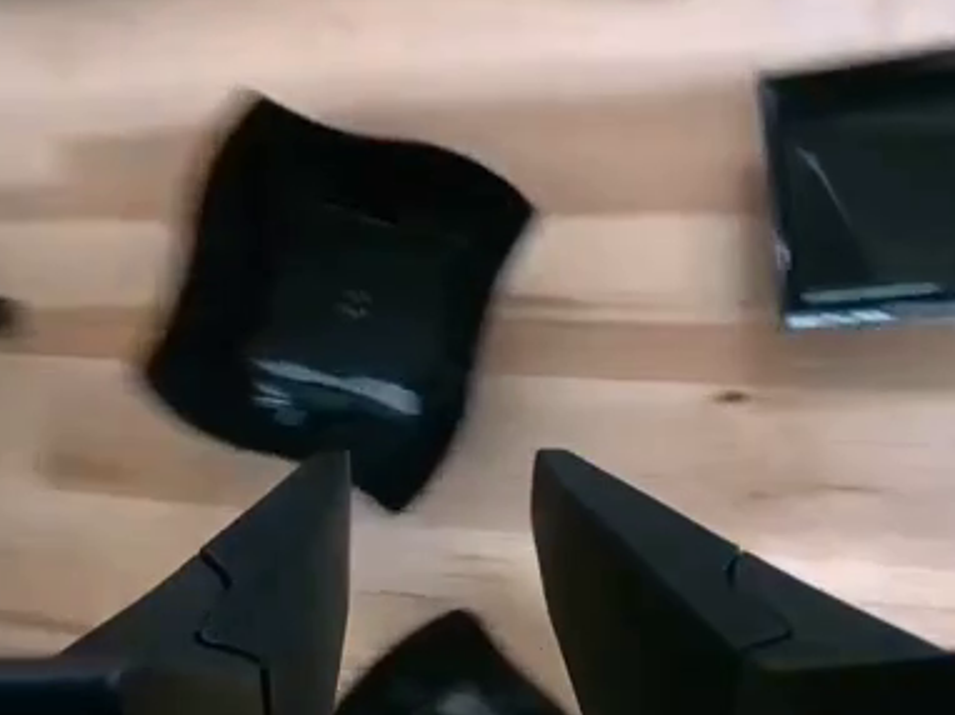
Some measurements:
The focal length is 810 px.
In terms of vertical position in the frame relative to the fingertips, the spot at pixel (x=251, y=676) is further down.
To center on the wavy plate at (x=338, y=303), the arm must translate left.
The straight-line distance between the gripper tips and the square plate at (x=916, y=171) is 16.0 cm.
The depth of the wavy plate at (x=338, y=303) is 23.7 cm.
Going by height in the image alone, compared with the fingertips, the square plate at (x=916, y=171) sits higher.
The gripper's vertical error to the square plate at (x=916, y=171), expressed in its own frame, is 2.7 cm up.
